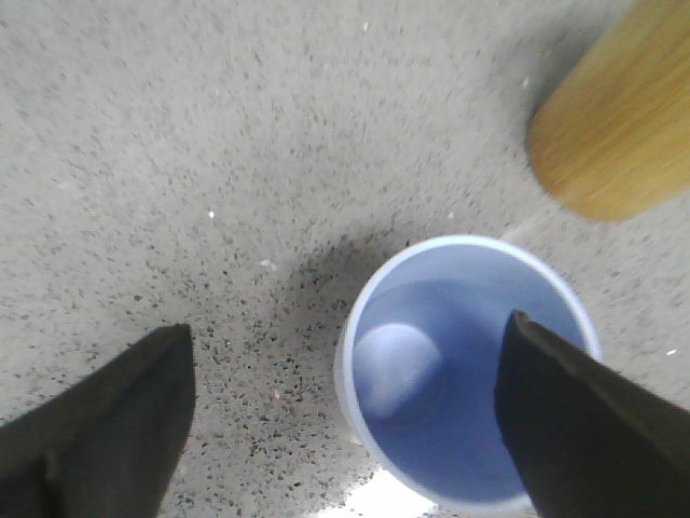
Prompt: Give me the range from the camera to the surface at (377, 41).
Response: 11.9 inches

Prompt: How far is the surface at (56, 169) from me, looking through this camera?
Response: 10.2 inches

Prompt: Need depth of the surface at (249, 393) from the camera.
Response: 9.6 inches

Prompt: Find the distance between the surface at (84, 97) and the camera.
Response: 10.7 inches

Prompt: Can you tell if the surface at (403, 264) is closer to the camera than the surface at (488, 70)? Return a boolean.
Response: True

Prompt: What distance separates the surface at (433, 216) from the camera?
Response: 11.0 inches

